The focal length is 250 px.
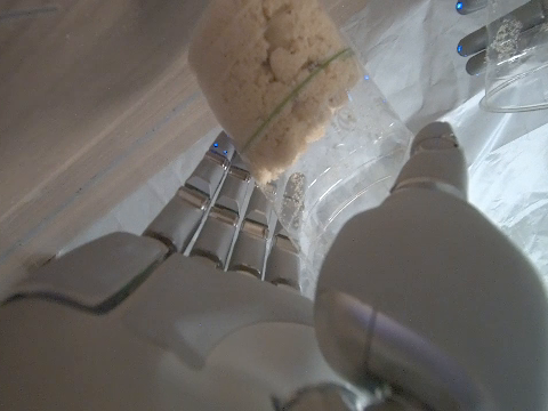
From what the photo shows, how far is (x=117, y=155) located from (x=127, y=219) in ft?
1.13

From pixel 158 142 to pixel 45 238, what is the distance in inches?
8.72

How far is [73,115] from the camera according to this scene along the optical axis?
150 mm

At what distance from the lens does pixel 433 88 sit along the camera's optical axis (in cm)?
51.6

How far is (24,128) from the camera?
128 millimetres

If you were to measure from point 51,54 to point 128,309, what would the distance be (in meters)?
0.11

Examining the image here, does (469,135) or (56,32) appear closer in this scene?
(56,32)

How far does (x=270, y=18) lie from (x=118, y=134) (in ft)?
0.61

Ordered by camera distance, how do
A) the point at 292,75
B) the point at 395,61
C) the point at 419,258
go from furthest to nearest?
1. the point at 395,61
2. the point at 292,75
3. the point at 419,258

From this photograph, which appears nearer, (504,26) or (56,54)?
(56,54)

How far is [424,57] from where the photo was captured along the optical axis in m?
0.51

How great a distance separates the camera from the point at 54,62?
0.349ft

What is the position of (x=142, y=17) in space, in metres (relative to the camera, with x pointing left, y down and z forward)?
(0.063, -0.083, 0.121)

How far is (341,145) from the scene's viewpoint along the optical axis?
0.10 metres

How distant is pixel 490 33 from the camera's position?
7.95 inches

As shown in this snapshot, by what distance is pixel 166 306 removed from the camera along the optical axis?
0.06m

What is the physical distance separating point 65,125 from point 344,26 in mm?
516

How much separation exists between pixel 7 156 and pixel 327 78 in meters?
0.18

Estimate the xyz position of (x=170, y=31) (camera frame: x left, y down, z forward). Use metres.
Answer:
(0.060, -0.092, 0.147)

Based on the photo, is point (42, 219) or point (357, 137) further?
point (42, 219)

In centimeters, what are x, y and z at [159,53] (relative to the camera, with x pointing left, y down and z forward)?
(7.1, -8.7, 15.6)

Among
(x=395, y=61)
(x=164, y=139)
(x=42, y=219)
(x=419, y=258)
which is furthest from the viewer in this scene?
(x=395, y=61)

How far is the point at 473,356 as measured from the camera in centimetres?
4.3
